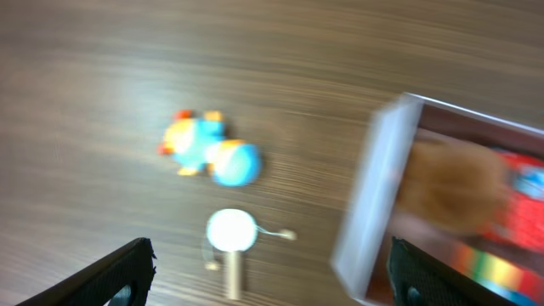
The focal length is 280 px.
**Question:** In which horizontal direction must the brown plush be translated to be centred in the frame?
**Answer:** Left.

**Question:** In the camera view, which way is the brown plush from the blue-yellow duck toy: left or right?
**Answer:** Right.

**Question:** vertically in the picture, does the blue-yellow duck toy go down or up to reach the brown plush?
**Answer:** Down.

